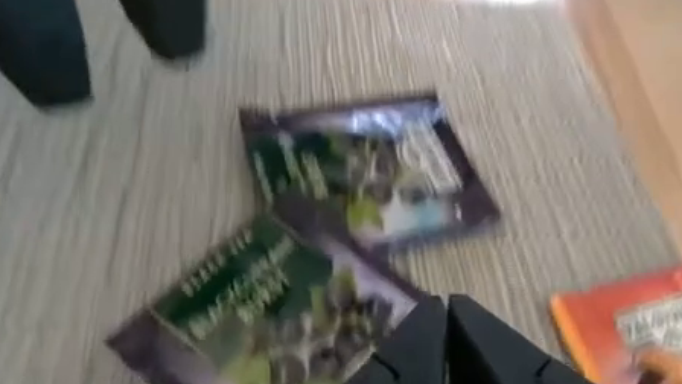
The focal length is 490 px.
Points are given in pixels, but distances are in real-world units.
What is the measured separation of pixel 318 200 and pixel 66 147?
0.08 m

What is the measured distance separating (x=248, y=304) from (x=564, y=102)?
6.07 inches

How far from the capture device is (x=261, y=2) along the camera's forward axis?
0.22 m

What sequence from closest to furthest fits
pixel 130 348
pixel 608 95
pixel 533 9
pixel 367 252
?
pixel 130 348 < pixel 367 252 < pixel 608 95 < pixel 533 9

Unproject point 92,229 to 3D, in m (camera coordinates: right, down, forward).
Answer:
(-0.071, 0.011, 0.150)

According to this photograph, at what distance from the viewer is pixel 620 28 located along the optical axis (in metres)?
0.24

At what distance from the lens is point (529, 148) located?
18.4cm

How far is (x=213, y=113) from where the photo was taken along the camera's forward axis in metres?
0.18

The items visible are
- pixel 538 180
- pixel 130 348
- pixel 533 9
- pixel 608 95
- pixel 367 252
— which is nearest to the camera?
pixel 130 348

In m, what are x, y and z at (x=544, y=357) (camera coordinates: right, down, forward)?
(0.030, 0.024, 0.068)

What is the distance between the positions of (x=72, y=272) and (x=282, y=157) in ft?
0.22

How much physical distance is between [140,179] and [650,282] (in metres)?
0.17

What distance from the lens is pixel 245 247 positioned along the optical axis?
0.14m

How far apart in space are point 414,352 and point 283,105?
131mm

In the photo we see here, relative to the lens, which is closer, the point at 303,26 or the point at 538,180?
the point at 538,180

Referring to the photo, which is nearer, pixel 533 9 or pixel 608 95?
pixel 608 95

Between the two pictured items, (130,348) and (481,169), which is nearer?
(130,348)

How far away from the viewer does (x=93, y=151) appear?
0.17 m

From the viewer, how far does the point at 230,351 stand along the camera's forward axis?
12.2 cm

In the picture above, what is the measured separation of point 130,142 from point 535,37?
0.592 ft

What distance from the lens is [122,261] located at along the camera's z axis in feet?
0.47

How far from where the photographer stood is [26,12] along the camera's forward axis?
0.356 ft

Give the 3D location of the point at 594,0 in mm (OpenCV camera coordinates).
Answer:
(136, -103, 258)
